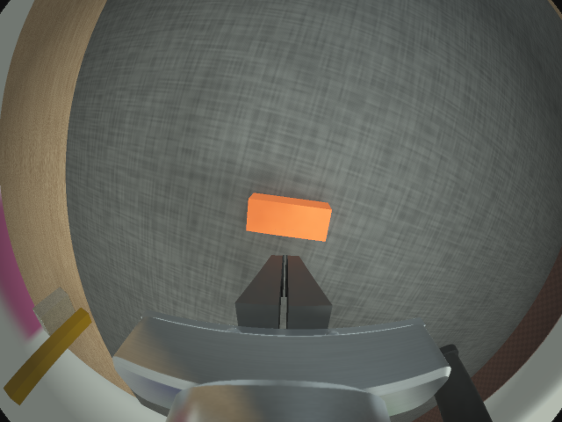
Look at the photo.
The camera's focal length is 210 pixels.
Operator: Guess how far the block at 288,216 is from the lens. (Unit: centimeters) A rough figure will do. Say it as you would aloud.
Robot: nineteen centimetres
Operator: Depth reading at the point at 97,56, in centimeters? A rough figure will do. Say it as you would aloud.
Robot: seventeen centimetres
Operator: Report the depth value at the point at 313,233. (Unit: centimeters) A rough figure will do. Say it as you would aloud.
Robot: twenty centimetres
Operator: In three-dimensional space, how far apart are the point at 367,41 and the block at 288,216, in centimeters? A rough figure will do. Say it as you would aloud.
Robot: twenty centimetres
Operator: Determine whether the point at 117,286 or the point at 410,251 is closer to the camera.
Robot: the point at 410,251
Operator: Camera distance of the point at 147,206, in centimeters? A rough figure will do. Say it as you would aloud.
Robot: twenty-three centimetres
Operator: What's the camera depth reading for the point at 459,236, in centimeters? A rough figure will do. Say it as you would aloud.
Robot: twenty-one centimetres
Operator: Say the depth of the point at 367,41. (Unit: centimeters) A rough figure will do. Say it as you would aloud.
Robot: sixteen centimetres
